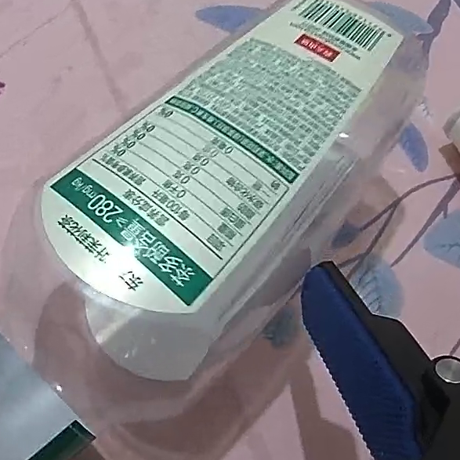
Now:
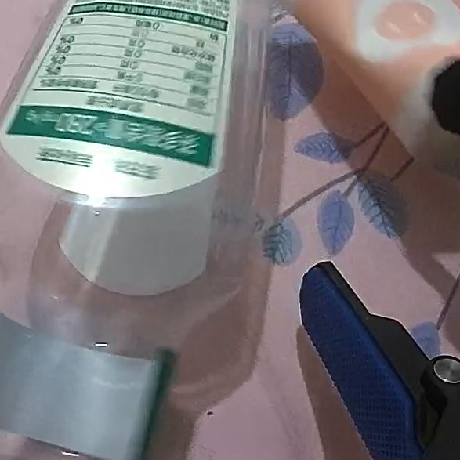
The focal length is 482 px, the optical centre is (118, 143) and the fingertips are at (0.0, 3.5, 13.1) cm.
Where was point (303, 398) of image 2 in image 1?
out of view
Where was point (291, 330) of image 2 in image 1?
[290, 407]
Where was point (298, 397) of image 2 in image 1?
out of view
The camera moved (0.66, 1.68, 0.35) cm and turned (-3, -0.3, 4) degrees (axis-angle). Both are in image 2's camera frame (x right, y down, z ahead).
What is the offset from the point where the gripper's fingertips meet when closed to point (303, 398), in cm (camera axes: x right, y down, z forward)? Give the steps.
Match in image 1: out of view, so can't triangulate
Estimated depth ≈ 11.2 cm
Right of the camera ≈ 5.1 cm
Down from the camera ≈ 7.0 cm
From the fingertips = (right, down, depth) − fingertips = (5.1, 7.0, 11.2) − (0.0, 3.5, 13.1) = (5.1, 3.5, -1.9) cm
Between the fingers? no
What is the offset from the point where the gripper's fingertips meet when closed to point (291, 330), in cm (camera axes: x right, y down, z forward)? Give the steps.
Match in image 1: (290, 407)
Lens distortion: too large to triangulate
Estimated depth ≈ 12.4 cm
Right of the camera ≈ 5.0 cm
Down from the camera ≈ 5.3 cm
From the fingertips = (right, down, depth) − fingertips = (5.0, 5.3, 12.4) − (0.0, 3.5, 13.1) = (5.0, 1.8, -0.7) cm
Between the fingers? maybe
